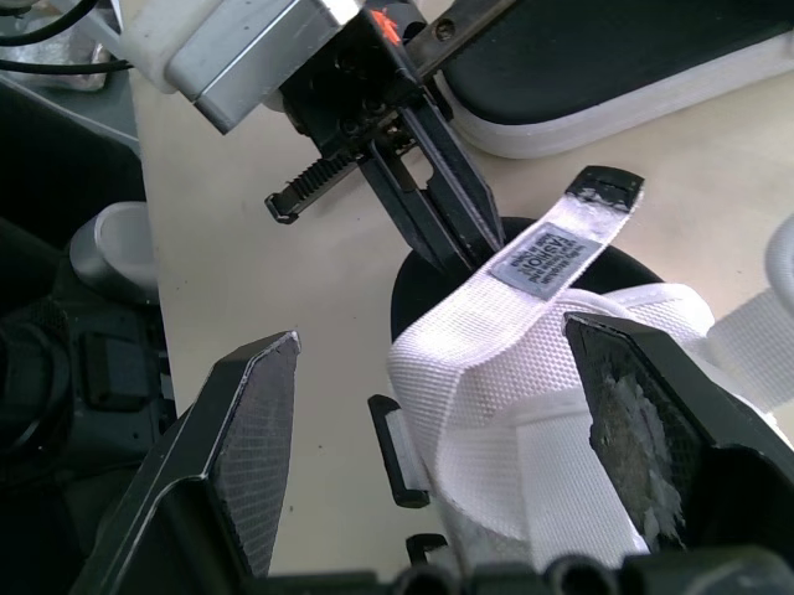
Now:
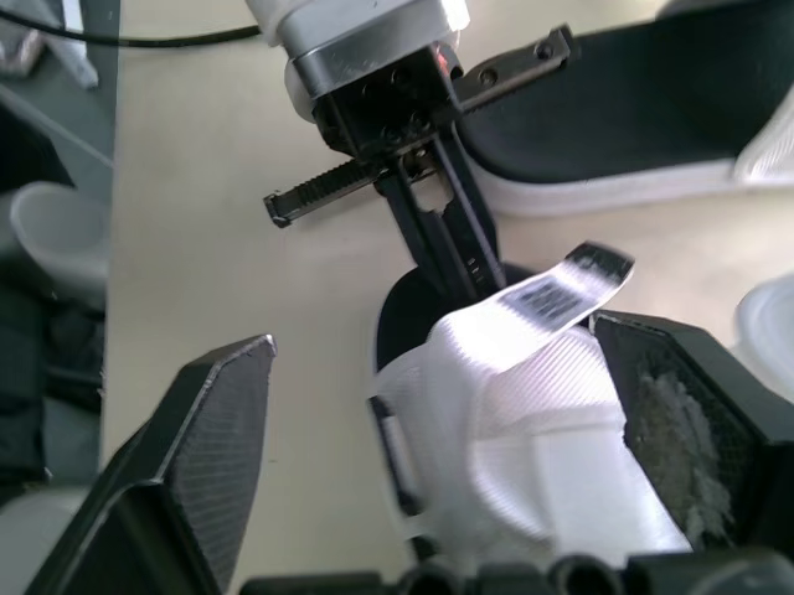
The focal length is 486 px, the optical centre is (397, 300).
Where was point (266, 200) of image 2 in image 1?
[266, 201]
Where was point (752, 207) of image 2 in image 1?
out of view
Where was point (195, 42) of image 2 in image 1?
hidden
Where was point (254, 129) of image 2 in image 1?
[259, 122]
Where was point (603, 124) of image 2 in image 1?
[613, 29]
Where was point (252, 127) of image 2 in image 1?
[256, 120]
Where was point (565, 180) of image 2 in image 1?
[572, 109]
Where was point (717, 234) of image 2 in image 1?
[778, 127]
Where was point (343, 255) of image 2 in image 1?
[357, 235]
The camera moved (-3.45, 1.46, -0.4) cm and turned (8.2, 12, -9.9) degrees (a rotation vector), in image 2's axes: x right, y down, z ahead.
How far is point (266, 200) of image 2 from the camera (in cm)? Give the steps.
Same point in image 1: (266, 201)
Lens distortion: small
With the camera's turn undone = (266, 201) rotated by (-8.2, -12, 9.9) degrees = (168, 236)
Disparity in x = 168 − 266 = -98 px
Pixels from centre = 168 − 397 = -229 px
Depth = (focal length × move right − pixels from centre × move ahead) ÷ disparity = (486 × (-3.45) − (-229) × (-0.4)) ÷ (-98) = (-1676.7 − 91.6) ÷ (-98) = -1768.3 ÷ (-98) = 18.0 cm
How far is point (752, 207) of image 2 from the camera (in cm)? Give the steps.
Same point in image 1: out of view, so can't triangulate
Estimated depth ≈ 21.4 cm
